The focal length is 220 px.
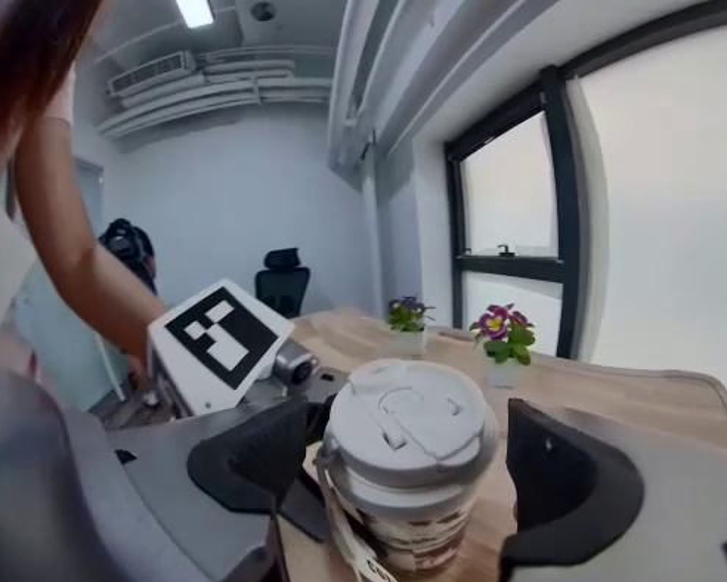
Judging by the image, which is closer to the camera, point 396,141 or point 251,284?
point 396,141

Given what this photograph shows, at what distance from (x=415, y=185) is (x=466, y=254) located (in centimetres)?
61.6

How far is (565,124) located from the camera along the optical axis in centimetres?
53.0

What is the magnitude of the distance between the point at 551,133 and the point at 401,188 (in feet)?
4.107

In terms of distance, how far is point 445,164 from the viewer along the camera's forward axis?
1.453 meters

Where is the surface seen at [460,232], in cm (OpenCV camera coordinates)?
(68.9, -42.7, 147.6)

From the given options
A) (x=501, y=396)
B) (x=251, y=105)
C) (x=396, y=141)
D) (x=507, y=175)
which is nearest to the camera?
(x=501, y=396)

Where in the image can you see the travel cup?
(413,523)

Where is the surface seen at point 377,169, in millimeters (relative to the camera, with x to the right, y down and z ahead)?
(115, -1222, 2073)

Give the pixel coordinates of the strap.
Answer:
(367, 567)

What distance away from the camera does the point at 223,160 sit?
2.160 m

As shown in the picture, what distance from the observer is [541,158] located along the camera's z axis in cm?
75.0

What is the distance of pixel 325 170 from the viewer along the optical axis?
7.825 feet

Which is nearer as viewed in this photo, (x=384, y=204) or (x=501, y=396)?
(x=501, y=396)

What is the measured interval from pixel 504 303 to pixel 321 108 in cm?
285.9

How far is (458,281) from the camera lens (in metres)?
1.574

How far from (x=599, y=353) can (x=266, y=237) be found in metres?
2.841

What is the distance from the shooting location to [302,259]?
2.483 meters

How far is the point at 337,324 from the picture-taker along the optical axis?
89.0 centimetres
